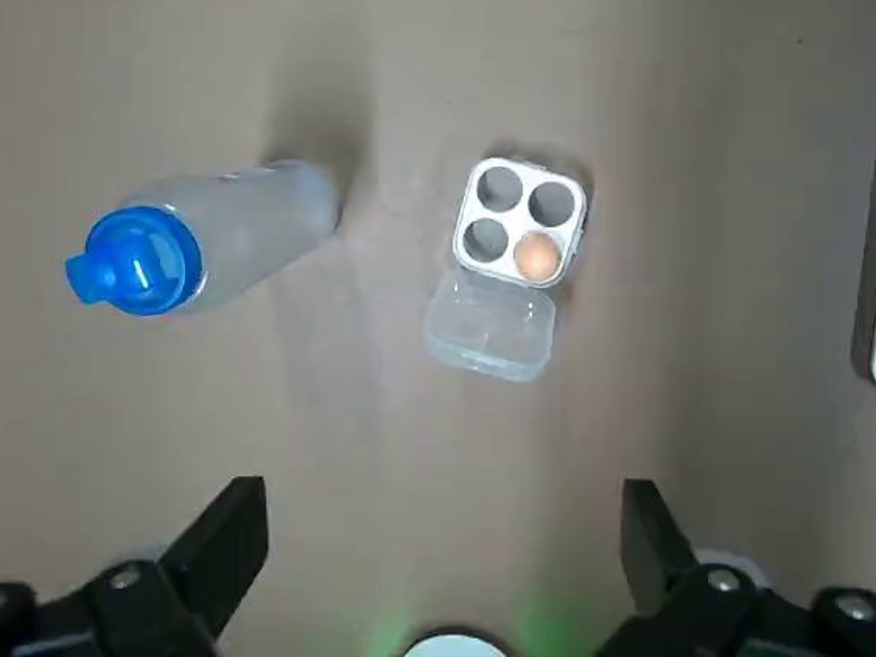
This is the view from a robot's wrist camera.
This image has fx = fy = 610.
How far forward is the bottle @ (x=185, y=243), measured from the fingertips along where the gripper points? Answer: Roughly 19.4 cm.
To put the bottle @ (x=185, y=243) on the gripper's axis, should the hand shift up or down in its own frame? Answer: Up.
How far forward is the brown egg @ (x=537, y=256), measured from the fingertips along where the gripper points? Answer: Roughly 36.6 cm.
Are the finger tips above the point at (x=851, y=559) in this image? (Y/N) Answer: Y.
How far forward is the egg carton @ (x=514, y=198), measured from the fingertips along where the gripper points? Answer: Roughly 39.4 cm.
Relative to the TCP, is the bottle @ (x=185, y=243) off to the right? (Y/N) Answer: N.
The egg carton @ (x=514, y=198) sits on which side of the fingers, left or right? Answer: Right.
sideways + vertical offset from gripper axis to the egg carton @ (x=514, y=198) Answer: 3.2 cm right, then 8.4 cm up.
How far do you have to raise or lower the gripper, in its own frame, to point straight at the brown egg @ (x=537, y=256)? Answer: 3.5 cm up.
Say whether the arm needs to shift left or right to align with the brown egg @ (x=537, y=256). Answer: Right.
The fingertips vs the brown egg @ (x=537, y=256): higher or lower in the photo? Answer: Lower.
